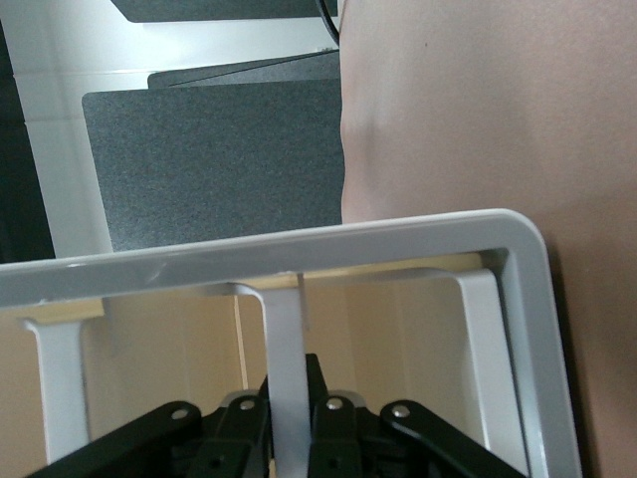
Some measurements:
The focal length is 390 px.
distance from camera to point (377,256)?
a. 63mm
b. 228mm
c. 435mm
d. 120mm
d
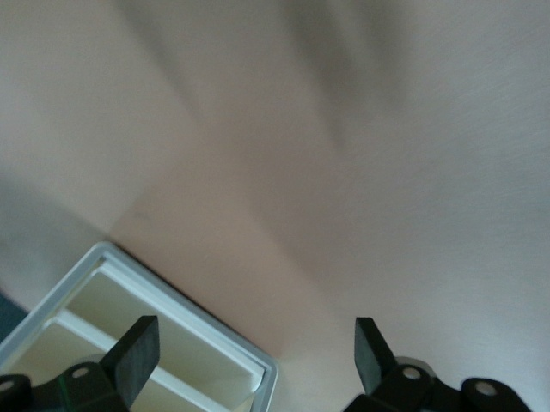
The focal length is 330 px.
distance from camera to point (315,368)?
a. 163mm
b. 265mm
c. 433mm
c
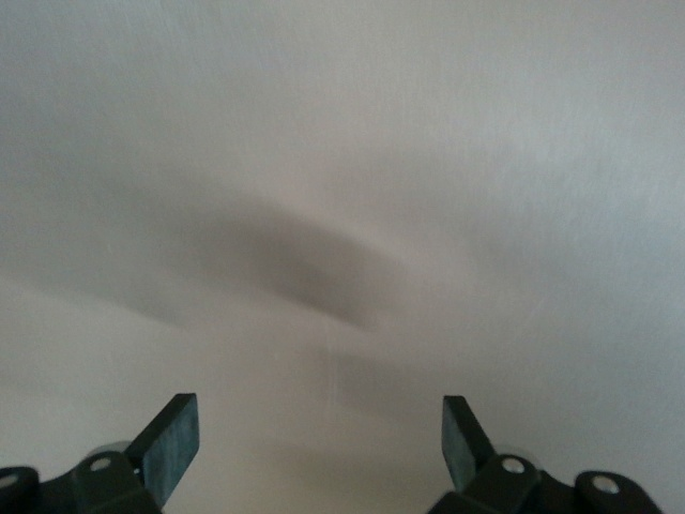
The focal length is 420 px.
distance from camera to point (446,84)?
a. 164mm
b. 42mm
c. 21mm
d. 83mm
a
